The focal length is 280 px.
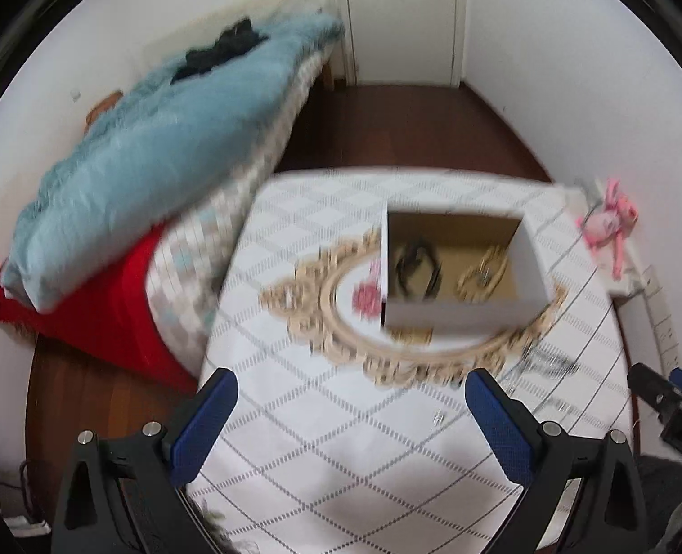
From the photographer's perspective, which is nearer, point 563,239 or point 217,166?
point 563,239

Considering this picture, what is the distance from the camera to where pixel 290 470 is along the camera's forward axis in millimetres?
222

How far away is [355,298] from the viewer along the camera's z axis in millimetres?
319

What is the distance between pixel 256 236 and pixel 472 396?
14.23 inches

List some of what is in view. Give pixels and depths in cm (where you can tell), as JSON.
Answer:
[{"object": "black band", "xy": [411, 265]}, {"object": "pink plush toy", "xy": [611, 222]}, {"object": "beaded bracelet", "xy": [483, 274]}, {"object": "open cardboard box", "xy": [460, 314], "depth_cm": 24.9}, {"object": "patterned table", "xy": [348, 443], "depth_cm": 23.3}, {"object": "blue duvet", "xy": [145, 164], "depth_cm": 31.4}]

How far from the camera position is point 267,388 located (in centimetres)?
27.1

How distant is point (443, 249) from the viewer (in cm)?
33.9

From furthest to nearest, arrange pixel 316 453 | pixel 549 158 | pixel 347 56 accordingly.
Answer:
pixel 347 56 → pixel 549 158 → pixel 316 453

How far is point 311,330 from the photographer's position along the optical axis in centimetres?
30.4

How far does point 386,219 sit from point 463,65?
2.235m

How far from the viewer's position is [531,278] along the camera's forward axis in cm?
25.6

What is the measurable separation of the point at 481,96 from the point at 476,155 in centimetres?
78.3

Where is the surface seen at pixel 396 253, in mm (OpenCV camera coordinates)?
(70, -29, 342)

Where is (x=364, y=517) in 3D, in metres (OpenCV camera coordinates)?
(0.021, 0.228, 0.188)

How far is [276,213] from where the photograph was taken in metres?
0.413

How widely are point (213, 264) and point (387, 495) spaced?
380mm

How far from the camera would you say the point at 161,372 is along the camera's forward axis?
15.68 inches

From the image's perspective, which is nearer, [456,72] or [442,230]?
[442,230]
